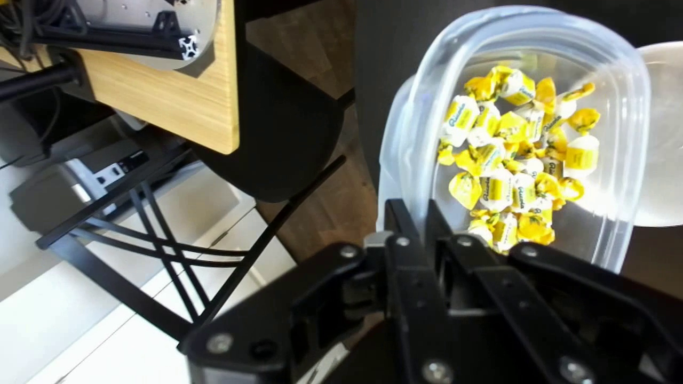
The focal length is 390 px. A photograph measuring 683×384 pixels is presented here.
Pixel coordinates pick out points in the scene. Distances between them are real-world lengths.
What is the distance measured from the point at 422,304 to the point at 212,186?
6.553 ft

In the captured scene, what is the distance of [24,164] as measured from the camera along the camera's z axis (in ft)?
5.39

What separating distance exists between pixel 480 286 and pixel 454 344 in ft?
0.10

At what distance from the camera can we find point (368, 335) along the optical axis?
0.09m

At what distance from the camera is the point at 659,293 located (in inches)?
3.97

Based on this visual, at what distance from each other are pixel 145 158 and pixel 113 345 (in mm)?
794

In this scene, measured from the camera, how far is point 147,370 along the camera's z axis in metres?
1.35

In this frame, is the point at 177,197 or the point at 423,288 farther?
the point at 177,197

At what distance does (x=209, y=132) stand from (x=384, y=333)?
0.55 m

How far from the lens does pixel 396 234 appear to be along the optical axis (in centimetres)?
13.4

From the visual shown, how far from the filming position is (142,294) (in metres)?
0.95

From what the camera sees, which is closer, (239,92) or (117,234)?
(239,92)

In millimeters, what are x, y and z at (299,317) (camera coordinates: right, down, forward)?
(-11, 31, 97)

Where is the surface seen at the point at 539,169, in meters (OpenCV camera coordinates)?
(0.104, -0.012, 0.207)

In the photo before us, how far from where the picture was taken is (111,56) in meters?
0.61

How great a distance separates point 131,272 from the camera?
4.323 ft

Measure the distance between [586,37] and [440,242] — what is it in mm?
126

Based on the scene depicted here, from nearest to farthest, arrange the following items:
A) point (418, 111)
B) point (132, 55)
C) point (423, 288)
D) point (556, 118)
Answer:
point (423, 288)
point (418, 111)
point (556, 118)
point (132, 55)

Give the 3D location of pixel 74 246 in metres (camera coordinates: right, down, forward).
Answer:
(-0.688, 0.137, 1.002)

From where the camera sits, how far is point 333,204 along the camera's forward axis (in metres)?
1.78

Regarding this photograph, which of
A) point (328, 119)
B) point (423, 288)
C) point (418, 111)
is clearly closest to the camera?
point (423, 288)

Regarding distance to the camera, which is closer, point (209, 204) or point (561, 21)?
point (561, 21)

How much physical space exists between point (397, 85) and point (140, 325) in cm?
131.5
